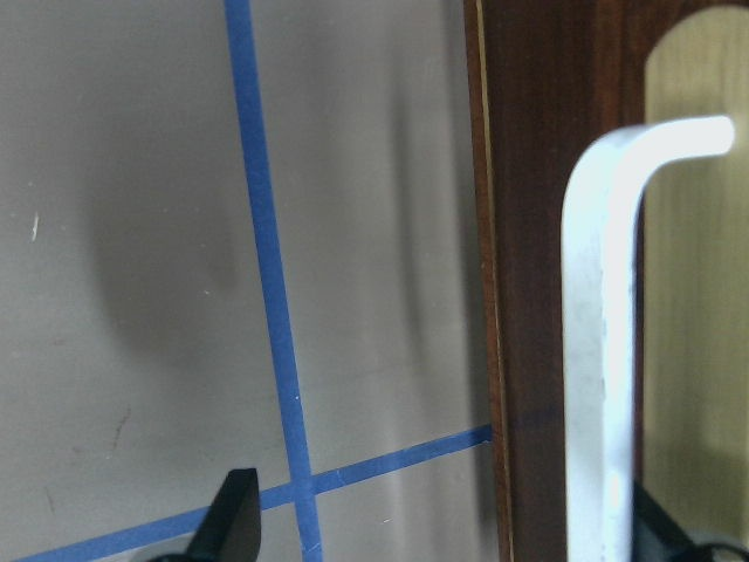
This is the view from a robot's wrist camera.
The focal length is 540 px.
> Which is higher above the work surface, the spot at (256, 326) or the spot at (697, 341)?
the spot at (697, 341)
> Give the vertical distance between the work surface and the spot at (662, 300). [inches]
5.0 inches
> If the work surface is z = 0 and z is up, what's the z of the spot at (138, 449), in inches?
0.0 inches
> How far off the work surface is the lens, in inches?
9.1 inches
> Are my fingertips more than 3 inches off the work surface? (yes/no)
yes
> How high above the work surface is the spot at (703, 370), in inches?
5.5 inches
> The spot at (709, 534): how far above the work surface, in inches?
5.7 inches
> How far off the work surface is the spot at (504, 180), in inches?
1.0 inches
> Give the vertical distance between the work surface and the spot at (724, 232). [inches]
5.7 inches
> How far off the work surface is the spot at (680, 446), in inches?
5.3 inches
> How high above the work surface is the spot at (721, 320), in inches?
5.7 inches
